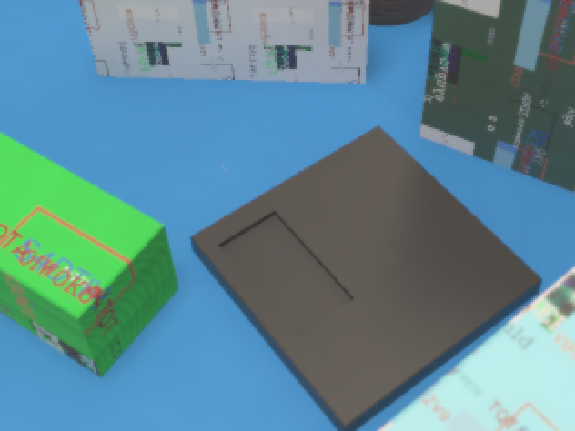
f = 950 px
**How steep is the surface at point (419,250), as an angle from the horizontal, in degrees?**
0

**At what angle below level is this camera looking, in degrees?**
54

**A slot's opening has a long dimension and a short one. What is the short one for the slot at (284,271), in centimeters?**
3

